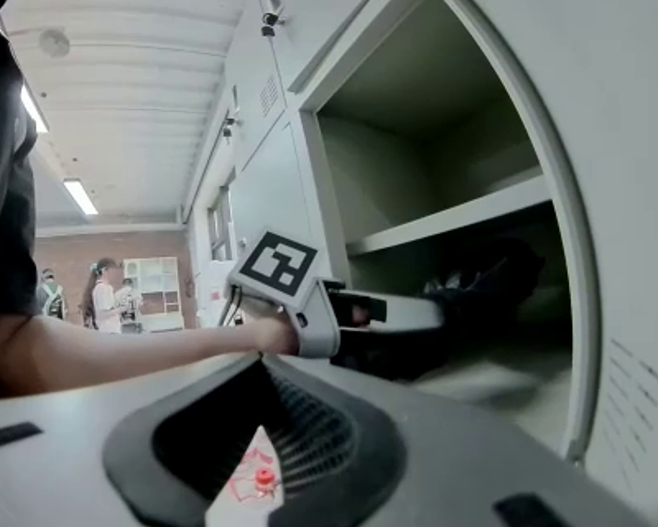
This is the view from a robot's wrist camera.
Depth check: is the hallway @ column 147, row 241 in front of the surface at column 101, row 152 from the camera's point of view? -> no
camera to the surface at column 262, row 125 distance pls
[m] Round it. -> Approximately 0.44 metres.
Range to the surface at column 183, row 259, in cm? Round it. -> It's roughly 413 centimetres from the lens.
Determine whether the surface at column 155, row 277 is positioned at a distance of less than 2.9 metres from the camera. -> no
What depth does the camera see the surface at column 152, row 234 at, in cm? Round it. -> Roughly 381 centimetres from the viewpoint.
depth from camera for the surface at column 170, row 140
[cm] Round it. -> Roughly 227 centimetres.
